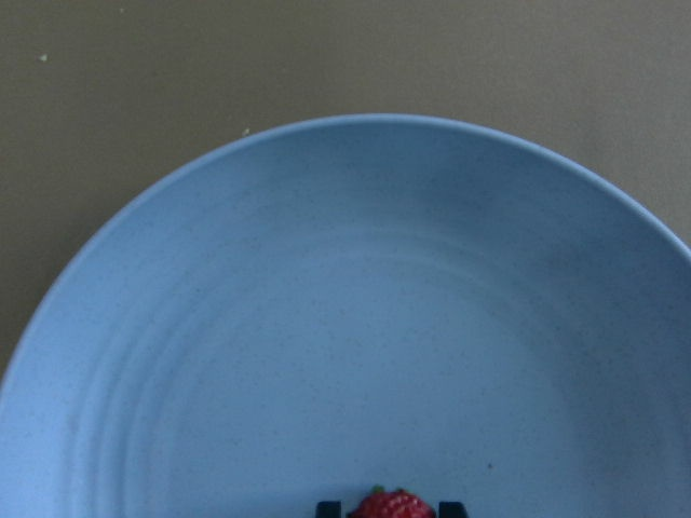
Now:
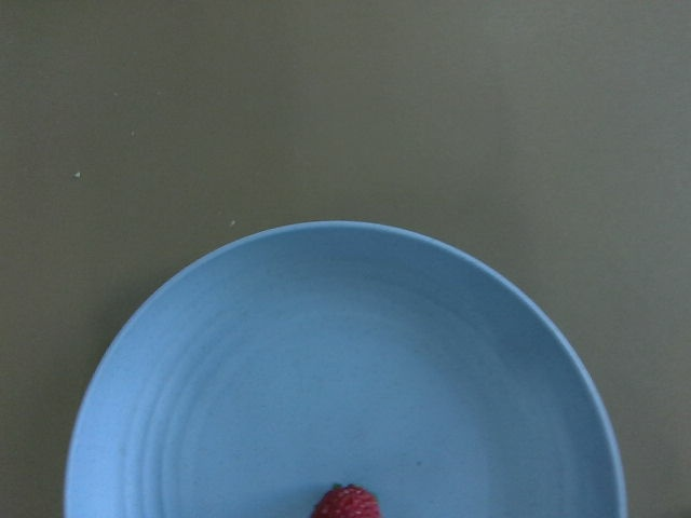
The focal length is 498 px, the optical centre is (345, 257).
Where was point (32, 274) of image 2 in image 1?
out of view
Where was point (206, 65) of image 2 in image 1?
out of view
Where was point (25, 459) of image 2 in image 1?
out of view
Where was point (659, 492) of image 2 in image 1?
out of view
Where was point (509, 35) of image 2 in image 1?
out of view
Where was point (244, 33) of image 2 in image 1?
out of view
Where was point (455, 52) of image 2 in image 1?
out of view
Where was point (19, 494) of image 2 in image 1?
out of view
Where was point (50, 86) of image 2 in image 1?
out of view
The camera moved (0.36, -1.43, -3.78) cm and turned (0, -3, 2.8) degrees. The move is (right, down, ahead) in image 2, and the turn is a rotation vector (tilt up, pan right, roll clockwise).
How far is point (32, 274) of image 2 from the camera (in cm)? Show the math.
Same point in image 1: out of view, so can't triangulate
Depth: about 23.5 cm
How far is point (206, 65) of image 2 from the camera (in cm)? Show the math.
Same point in image 1: out of view, so can't triangulate
Depth: about 23.5 cm
